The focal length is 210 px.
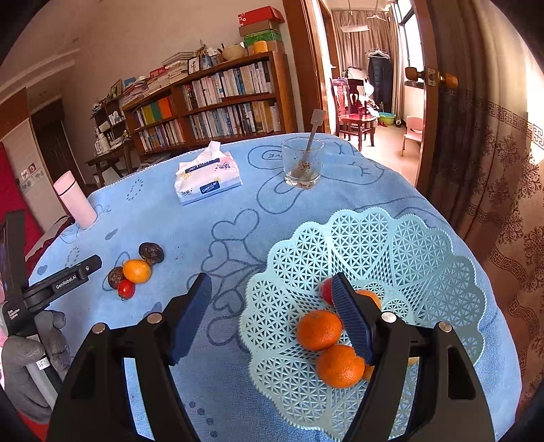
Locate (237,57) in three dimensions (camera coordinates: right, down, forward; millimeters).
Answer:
(-191, -982, 945)

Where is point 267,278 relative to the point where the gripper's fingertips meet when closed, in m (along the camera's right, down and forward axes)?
(-0.003, 0.015, 0.057)

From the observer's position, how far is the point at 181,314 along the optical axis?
77 mm

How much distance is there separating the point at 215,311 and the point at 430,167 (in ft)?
2.36

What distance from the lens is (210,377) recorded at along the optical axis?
153 mm

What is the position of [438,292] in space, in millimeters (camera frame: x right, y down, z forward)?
(167, 69, 147)

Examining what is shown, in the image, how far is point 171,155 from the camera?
5.790 feet

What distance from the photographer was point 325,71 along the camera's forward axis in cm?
191.8

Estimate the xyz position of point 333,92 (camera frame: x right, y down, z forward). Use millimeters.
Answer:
(798, -1636, 2170)

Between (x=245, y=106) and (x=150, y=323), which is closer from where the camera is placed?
(x=150, y=323)

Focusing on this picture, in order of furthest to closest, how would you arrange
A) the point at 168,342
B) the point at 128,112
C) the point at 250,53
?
the point at 128,112 > the point at 250,53 > the point at 168,342

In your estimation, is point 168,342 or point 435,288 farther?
point 435,288

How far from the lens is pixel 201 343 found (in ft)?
0.59

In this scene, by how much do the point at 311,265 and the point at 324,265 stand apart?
15 mm

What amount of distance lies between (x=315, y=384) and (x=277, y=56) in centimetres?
130.2

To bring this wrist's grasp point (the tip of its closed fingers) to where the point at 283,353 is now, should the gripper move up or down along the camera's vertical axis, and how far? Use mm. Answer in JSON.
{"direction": "down", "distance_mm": 73}

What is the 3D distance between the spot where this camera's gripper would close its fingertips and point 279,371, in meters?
0.08

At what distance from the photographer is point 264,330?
15.8cm

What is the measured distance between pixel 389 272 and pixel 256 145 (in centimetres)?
42.0

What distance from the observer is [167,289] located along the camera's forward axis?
0.24 meters

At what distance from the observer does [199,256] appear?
275mm

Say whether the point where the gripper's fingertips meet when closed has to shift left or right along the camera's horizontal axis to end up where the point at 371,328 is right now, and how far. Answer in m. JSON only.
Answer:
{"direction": "right", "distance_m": 0.038}

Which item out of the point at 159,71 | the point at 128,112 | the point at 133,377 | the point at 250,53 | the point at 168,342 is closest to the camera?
the point at 168,342

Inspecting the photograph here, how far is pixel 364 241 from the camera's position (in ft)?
0.69

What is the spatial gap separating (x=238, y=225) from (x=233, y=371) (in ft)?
0.66

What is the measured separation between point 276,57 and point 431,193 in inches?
42.33
